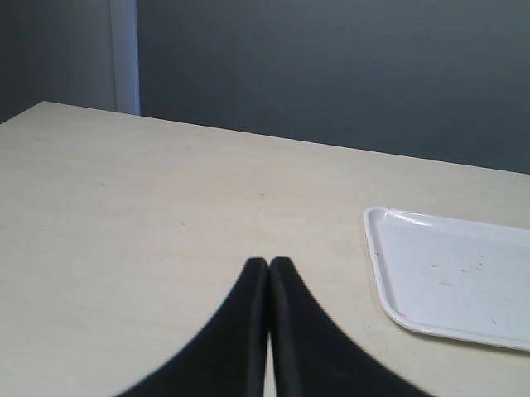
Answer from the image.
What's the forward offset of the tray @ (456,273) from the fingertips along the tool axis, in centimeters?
27.8 centimeters

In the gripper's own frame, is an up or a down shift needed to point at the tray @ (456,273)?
down

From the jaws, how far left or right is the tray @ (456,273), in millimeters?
206 millimeters right

